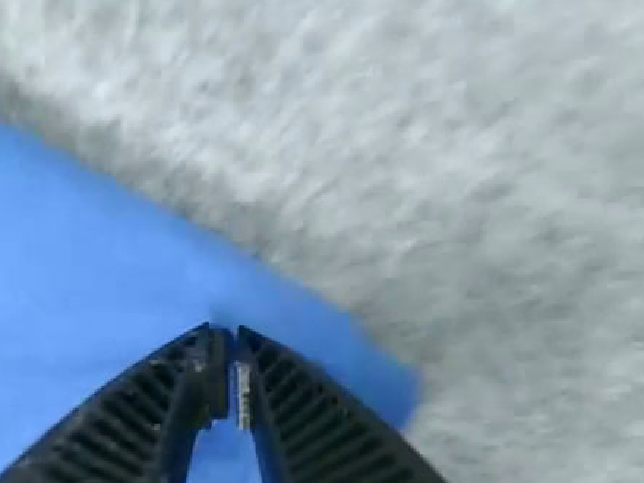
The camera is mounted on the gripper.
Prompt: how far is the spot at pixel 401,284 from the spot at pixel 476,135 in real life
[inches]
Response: 1.3in

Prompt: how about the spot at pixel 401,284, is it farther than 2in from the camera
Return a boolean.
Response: true

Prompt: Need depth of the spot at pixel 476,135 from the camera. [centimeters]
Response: 12.7cm

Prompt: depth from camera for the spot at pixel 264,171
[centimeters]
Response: 12.6cm

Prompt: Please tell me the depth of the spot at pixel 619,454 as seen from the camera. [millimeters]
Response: 161mm

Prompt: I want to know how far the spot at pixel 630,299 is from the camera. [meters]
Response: 0.144m

